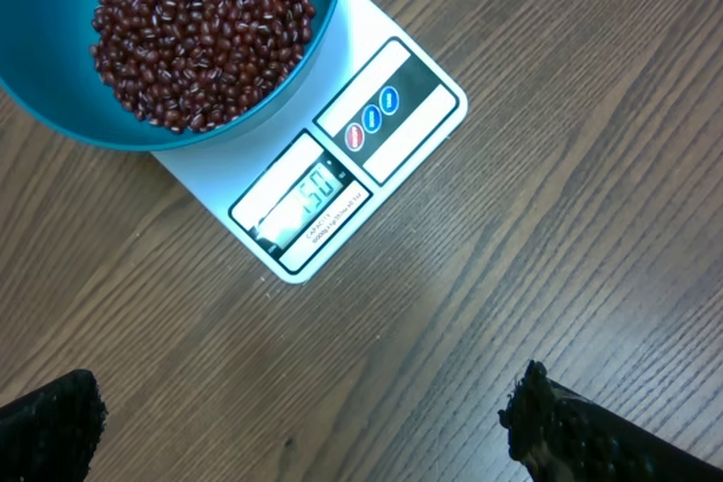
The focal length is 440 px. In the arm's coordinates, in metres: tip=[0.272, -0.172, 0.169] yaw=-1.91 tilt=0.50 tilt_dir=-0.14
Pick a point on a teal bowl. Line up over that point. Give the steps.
Teal bowl: pixel (35, 35)
Going straight down, the gripper lands at: (344, 306)
Error right in the picture ≈ -0.152 m
Error up in the picture ≈ 0.139 m
Picture right, in the arm's axes = (cos(yaw), sin(yaw)) = (cos(-1.91), sin(-1.91)) = (-0.333, -0.943)
Picture up, in the arm's axes = (-sin(yaw), cos(yaw)) = (0.943, -0.333)
Move = error right × picture right + error up × picture up = -0.152 × (-0.333, -0.943) + 0.139 × (0.943, -0.333) = (0.182, 0.097) m
Goal = tip + move = (0.272, -0.172) + (0.182, 0.097) = (0.454, -0.075) m
Length of the move = √(0.182² + 0.097²) = 0.206 m
Lined up before moving (within 0.02 m)? 0.206 ≥ 0.02, so no
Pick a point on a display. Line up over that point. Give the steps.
Display: pixel (317, 188)
Going straight down, the gripper lands at: (344, 306)
Error right in the picture ≈ -0.015 m
Error up in the picture ≈ 0.070 m
Picture right, in the arm's axes = (cos(yaw), sin(yaw)) = (cos(-1.91), sin(-1.91)) = (-0.333, -0.943)
Picture up, in the arm's axes = (-sin(yaw), cos(yaw)) = (0.943, -0.333)
Move = error right × picture right + error up × picture up = -0.015 × (-0.333, -0.943) + 0.070 × (0.943, -0.333) = (0.071, -0.009) m
Goal = tip + move = (0.272, -0.172) + (0.071, -0.009) = (0.343, -0.181) m
Length of the move = √(0.071² + (-0.009)²) = 0.072 m
Lined up before moving (within 0.02 m)? 0.072 ≥ 0.02, so no
